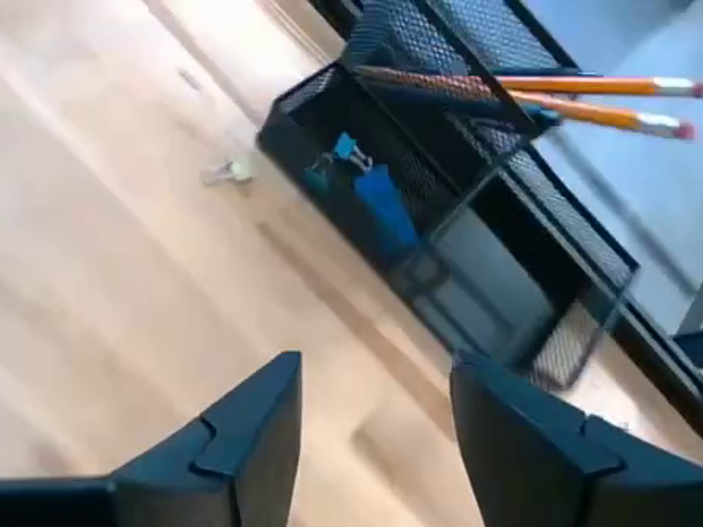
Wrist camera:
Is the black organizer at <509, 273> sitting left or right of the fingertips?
right
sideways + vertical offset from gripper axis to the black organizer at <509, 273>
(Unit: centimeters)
right 9.7 cm, then down 5.0 cm
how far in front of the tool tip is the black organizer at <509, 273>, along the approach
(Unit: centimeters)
approx. 20.8 cm
